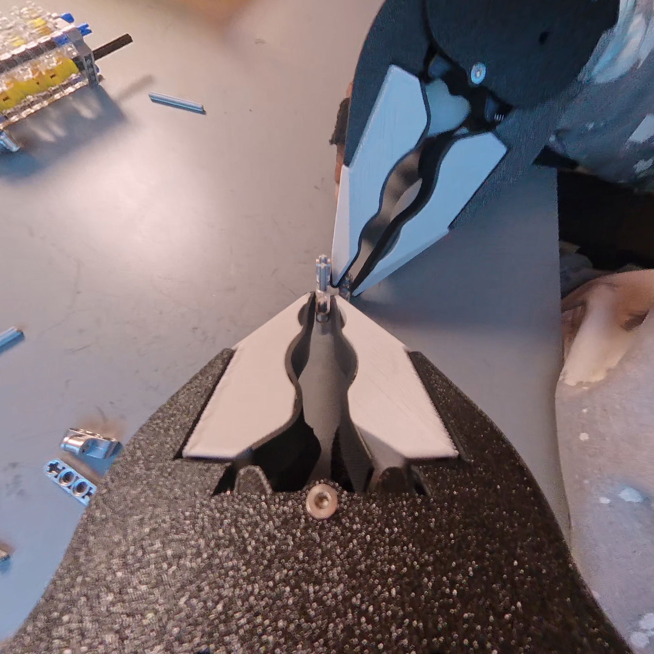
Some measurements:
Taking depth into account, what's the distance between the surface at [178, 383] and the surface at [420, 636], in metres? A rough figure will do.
Approximately 0.15 m
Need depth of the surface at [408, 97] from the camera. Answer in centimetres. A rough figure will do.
Approximately 12 cm
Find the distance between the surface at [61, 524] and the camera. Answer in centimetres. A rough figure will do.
Approximately 12 cm
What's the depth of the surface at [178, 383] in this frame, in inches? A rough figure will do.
Approximately 6 in
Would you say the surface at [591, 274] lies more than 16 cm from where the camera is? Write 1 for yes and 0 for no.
1
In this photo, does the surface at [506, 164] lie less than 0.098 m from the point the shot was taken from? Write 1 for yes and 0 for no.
0
